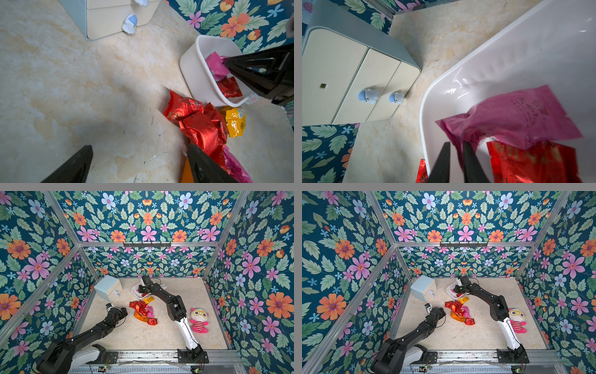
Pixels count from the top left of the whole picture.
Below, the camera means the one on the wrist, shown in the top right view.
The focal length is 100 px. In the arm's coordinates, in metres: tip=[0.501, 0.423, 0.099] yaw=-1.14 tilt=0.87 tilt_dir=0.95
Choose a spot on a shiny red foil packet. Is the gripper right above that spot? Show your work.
Shiny red foil packet: pixel (532, 161)
Spot straight below the gripper: (478, 136)
Gap right in the image: about 0.063 m
Gap up in the image: about -0.012 m
Image right, in the arm's axes = (cos(yaw), sin(yaw)) = (cos(-1.14), sin(-1.14)) = (0.418, -0.909)
Image up, in the arm's axes = (-sin(yaw), cos(yaw)) = (0.909, 0.418)
Move = gap right * image right + gap up * image up = 0.063 * (0.418, -0.909) + (-0.012) * (0.909, 0.418) = (0.015, -0.062) m
Goal = tip + move = (0.501, 0.423) + (0.015, -0.062) = (0.516, 0.361) m
Length of the move = sqrt(0.015^2 + (-0.062)^2) = 0.064 m
Lined up (within 0.02 m)? 0.064 >= 0.02, so no
